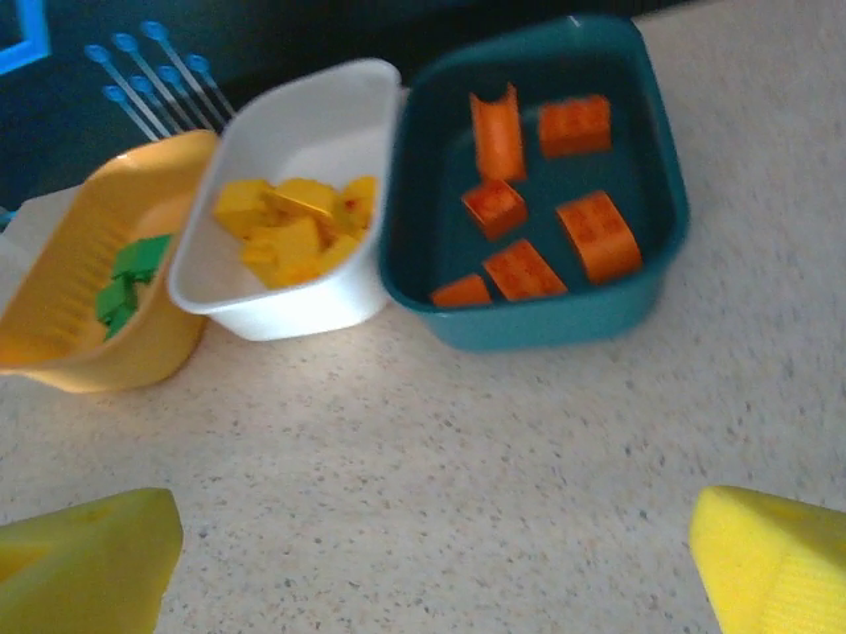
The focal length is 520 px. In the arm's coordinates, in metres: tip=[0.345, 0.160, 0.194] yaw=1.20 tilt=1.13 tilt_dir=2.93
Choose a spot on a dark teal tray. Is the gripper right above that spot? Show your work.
Dark teal tray: pixel (555, 324)
Spot straight below the gripper: (562, 629)
Offset right in the image ≈ 0.023 m
Offset up in the image ≈ 0.131 m
Image right, in the arm's axes = (cos(yaw), sin(yaw)) = (cos(1.20), sin(1.20)) = (0.362, 0.932)
Image up, in the arm's axes = (-sin(yaw), cos(yaw)) = (-0.932, 0.362)
Move = offset right × image right + offset up × image up = 0.023 × (0.362, 0.932) + 0.131 × (-0.932, 0.362) = (-0.114, 0.069) m
Target = tip + move = (0.345, 0.160) + (-0.114, 0.069) = (0.231, 0.229) m
Distance to move = √((-0.114)² + 0.069²) = 0.133 m
Lined up (within 0.02 m)? 0.133 ≥ 0.02, so no
